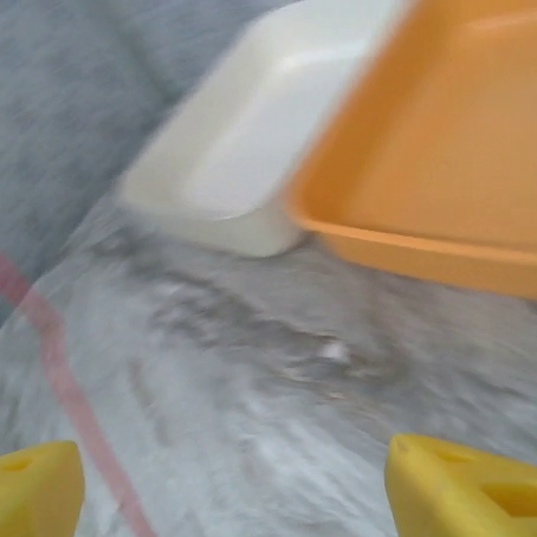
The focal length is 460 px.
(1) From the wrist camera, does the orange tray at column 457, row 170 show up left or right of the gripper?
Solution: Right
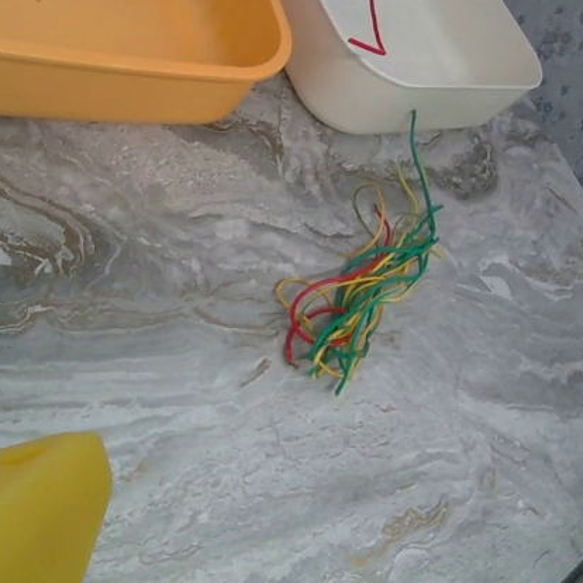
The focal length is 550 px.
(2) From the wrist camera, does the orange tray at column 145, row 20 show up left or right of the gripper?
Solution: Left
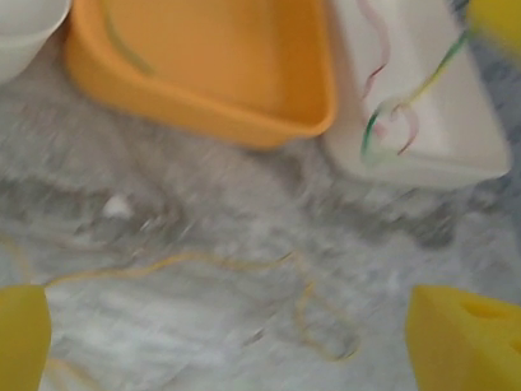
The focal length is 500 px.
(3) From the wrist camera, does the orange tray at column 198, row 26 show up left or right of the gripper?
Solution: Left
